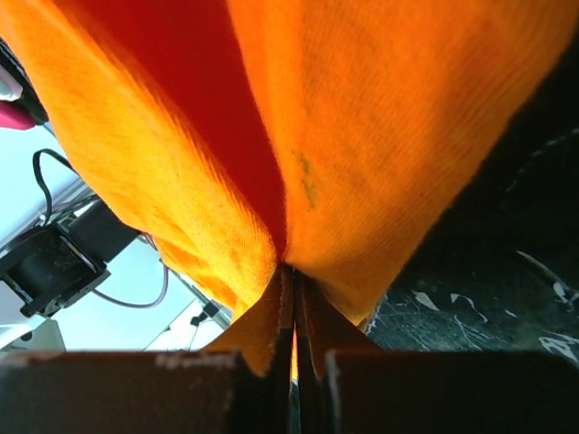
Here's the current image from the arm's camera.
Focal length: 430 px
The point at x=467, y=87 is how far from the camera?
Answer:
47 millimetres.
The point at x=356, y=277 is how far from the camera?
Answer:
101 millimetres.
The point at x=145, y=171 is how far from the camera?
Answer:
203 millimetres.
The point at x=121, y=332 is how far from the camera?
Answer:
2266 millimetres.
